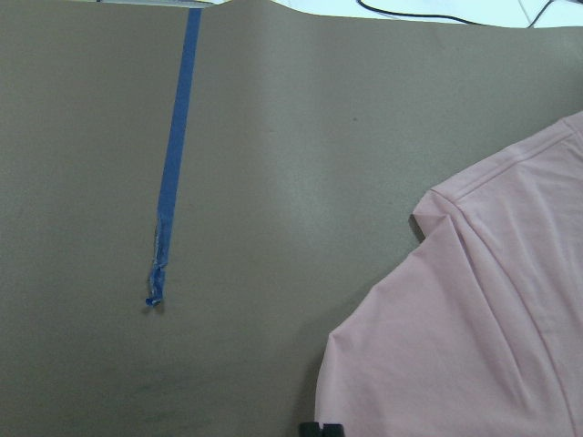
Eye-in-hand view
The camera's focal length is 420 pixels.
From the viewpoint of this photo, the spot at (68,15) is 0.327 meters away.
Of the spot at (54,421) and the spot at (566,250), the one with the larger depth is the spot at (566,250).
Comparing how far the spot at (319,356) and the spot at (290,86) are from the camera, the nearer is the spot at (319,356).
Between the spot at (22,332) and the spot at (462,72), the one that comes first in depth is the spot at (22,332).
